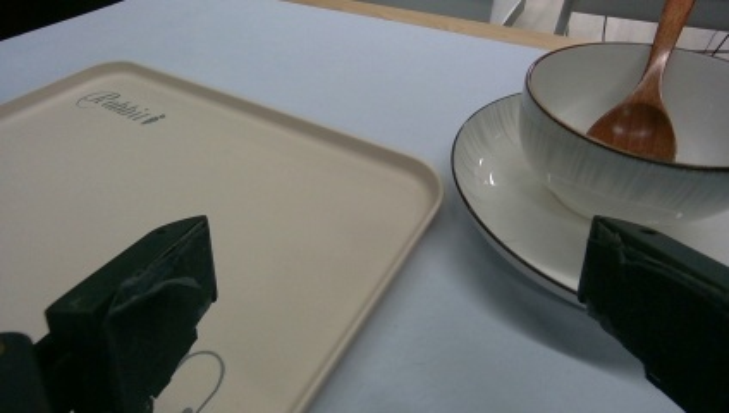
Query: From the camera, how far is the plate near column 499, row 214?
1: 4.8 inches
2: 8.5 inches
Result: 2: 8.5 inches
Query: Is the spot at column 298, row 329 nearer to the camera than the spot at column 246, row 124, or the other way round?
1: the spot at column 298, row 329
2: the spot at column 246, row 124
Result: 1: the spot at column 298, row 329
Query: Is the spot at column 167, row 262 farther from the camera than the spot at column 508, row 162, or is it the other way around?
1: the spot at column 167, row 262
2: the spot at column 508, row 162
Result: 2: the spot at column 508, row 162
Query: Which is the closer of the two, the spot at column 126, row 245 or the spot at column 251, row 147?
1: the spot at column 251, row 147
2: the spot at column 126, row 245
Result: 2: the spot at column 126, row 245
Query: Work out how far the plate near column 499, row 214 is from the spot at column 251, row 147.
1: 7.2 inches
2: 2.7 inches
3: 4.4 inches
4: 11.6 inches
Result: 1: 7.2 inches
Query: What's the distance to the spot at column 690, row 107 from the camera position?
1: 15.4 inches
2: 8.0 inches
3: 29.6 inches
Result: 2: 8.0 inches
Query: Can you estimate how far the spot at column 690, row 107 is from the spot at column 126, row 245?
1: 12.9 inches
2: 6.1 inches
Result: 1: 12.9 inches
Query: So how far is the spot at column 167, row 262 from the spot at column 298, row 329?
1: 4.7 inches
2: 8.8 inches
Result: 1: 4.7 inches
